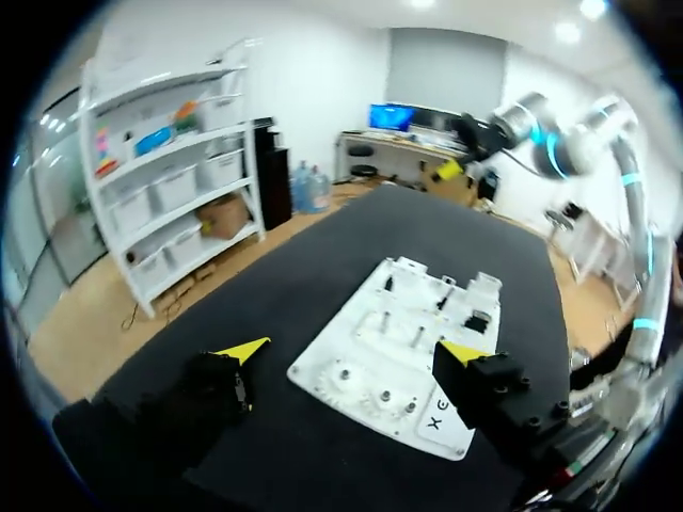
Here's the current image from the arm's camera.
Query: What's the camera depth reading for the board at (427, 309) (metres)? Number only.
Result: 0.4
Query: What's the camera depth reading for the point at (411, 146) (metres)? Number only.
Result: 2.2
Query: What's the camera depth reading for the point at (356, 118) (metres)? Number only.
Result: 2.6
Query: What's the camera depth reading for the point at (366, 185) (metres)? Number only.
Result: 2.8
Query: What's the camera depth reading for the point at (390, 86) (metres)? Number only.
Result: 2.6
